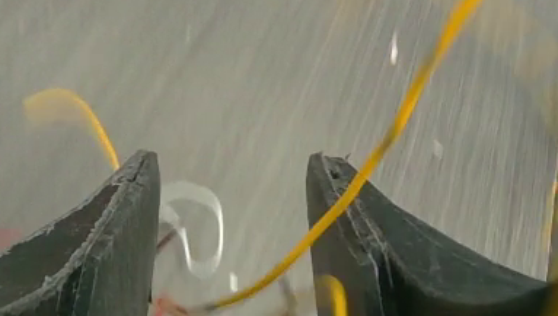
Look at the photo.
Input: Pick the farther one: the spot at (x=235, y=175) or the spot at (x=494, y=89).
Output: the spot at (x=494, y=89)
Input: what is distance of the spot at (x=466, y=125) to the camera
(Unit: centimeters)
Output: about 48.0 cm
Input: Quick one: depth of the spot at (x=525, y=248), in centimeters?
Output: about 44.3 cm
